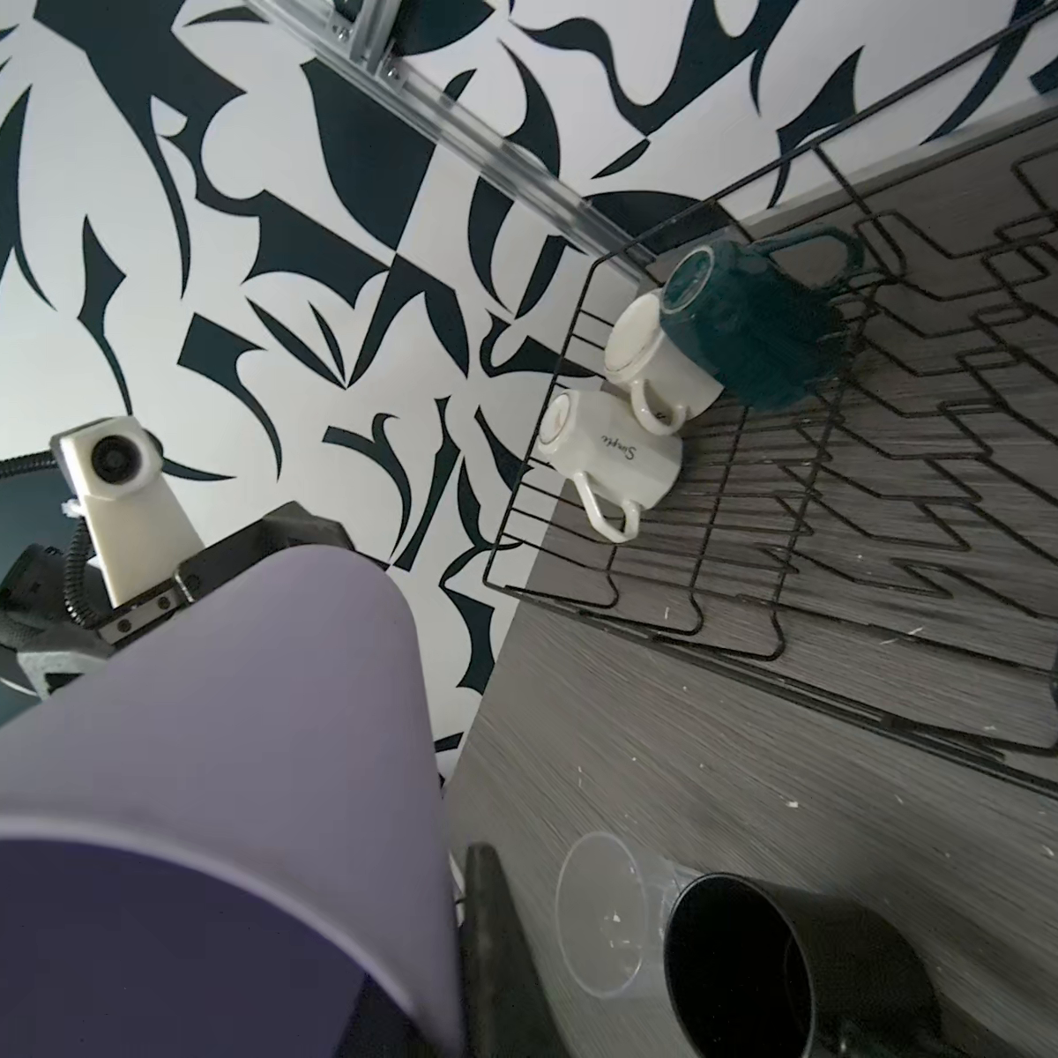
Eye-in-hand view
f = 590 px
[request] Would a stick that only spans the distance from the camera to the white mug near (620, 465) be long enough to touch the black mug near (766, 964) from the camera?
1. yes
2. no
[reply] 1. yes
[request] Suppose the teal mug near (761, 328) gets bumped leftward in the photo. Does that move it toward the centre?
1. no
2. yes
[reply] 2. yes
